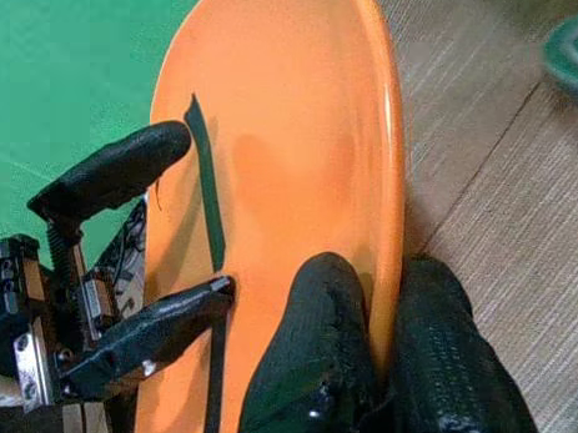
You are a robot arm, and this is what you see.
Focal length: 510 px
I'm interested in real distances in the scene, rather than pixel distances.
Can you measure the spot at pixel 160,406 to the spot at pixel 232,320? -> Close to 0.076 m.
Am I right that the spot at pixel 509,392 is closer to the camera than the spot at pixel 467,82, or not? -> Yes
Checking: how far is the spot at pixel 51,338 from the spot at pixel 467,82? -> About 0.180 m apart.
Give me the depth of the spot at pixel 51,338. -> The depth is 0.199 m.
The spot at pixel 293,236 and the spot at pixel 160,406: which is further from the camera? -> The spot at pixel 160,406 is farther.
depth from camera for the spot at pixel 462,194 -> I'd estimate 0.158 m.
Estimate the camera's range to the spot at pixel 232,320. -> I'd estimate 0.186 m.
